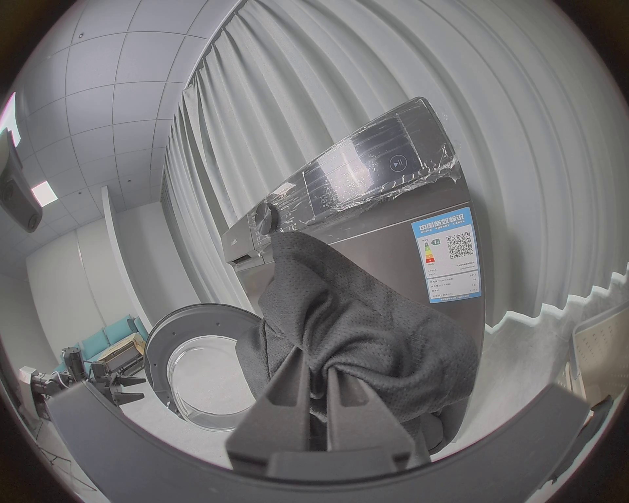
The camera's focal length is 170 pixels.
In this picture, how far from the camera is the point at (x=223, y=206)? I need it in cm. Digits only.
129.1

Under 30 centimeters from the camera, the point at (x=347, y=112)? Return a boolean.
false

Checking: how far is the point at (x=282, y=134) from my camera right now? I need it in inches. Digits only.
33.8

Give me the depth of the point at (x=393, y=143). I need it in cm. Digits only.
15.4

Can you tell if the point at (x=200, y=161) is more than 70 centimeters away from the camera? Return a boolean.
true

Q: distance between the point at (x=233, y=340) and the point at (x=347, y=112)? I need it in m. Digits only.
0.958

